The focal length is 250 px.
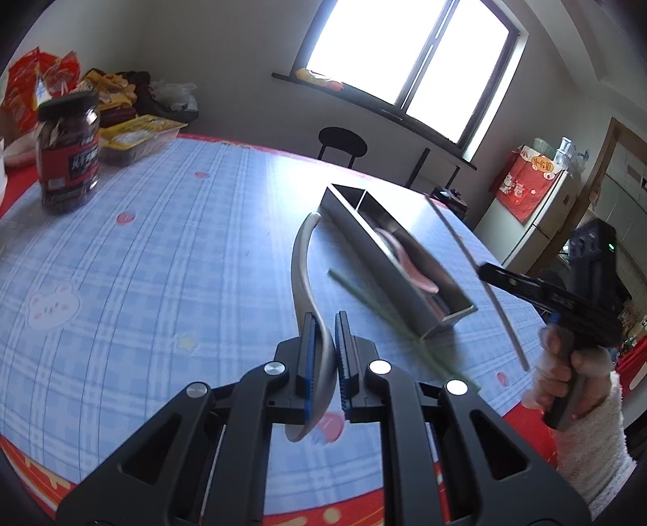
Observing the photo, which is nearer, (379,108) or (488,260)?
(488,260)

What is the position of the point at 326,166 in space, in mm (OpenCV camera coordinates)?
(9, -237, 600)

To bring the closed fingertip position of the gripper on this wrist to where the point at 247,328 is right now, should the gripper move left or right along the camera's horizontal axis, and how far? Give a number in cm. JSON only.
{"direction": "left", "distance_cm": 6.1}

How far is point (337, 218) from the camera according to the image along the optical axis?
37.3 cm

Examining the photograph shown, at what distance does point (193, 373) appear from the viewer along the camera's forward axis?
14.3cm

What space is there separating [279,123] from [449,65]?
1.248 metres

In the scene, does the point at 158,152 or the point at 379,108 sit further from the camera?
the point at 379,108

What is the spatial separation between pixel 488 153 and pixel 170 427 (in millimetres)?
2178

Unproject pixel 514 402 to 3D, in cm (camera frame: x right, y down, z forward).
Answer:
(24.9, 18.7, 21.2)

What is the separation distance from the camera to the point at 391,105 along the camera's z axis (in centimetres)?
129.1

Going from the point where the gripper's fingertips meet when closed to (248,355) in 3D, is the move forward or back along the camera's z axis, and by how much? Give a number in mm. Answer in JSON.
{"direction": "forward", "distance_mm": 41}

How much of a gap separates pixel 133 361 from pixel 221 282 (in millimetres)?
110

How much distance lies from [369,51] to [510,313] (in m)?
1.468

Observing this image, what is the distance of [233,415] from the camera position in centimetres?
5.6

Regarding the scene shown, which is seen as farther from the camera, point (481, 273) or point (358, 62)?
point (358, 62)

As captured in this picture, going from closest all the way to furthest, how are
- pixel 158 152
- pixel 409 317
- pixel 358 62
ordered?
pixel 409 317
pixel 158 152
pixel 358 62

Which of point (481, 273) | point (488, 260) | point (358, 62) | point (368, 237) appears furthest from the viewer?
point (358, 62)

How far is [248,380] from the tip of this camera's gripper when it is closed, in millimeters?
64

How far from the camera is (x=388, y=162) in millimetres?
1439

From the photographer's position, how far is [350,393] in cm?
7.3

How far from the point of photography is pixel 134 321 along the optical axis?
0.148 m

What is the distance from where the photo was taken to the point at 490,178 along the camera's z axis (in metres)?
1.669

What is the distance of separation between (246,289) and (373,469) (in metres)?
0.187

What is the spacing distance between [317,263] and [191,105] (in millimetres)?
966

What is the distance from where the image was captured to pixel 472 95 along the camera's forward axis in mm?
1315

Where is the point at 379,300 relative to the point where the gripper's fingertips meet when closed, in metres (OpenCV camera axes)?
(0.064, 0.012, 0.147)

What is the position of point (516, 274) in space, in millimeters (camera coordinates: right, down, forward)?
(183, 14, 183)
